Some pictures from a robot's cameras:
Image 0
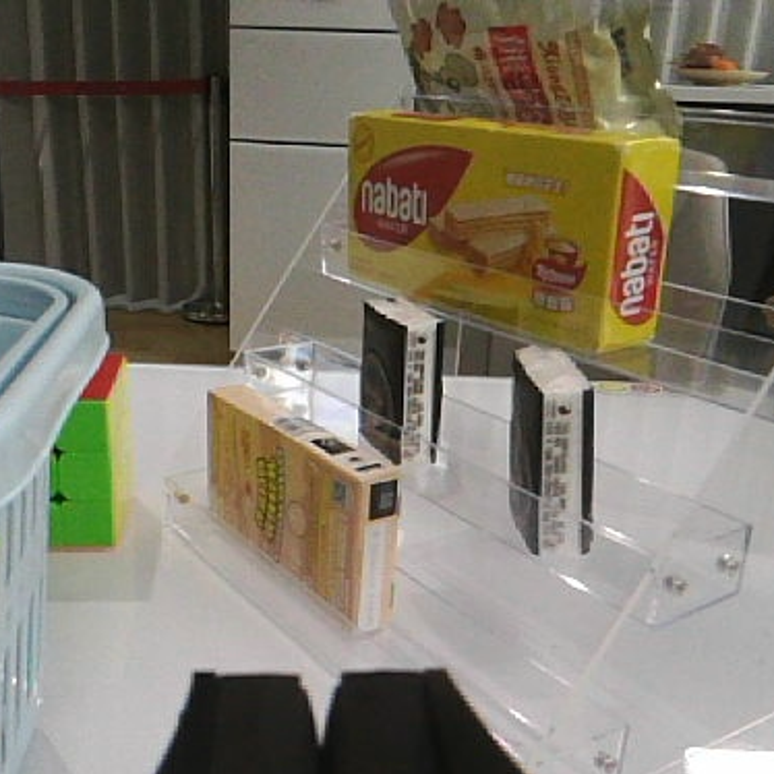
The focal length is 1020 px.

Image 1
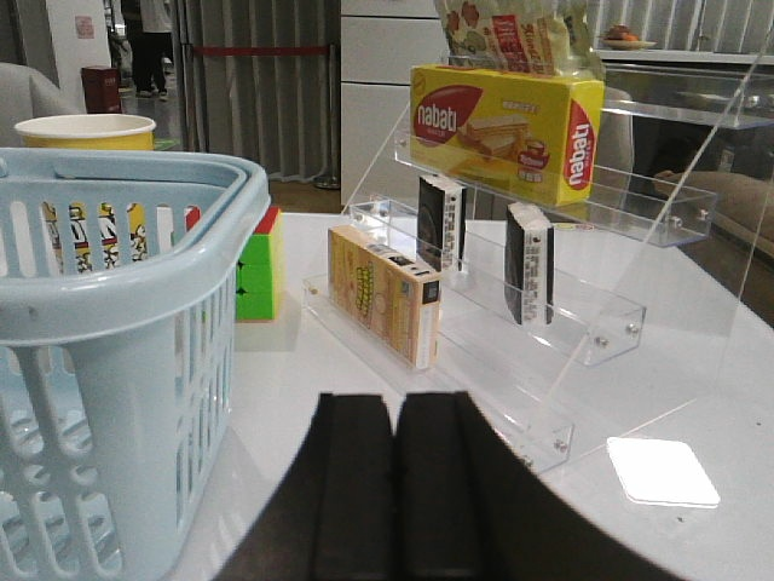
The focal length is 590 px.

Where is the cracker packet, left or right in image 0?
right
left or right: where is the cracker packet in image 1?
right
